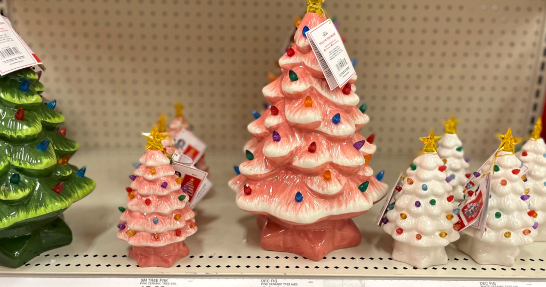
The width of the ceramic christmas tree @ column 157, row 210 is 8.8 cm.
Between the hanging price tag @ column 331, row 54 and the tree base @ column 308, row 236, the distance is 24.2 cm.
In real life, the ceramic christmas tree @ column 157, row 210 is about 17.7 cm long.
